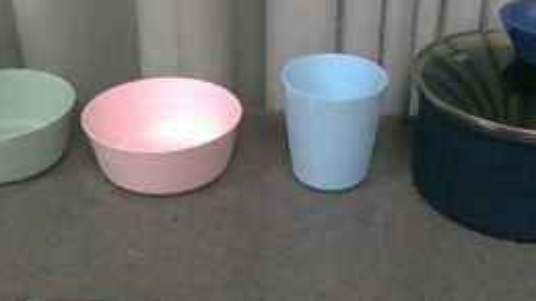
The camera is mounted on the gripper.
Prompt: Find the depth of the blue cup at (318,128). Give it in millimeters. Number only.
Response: 569

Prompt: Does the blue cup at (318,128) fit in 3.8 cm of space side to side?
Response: nope

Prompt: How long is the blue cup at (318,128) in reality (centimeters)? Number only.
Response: 10

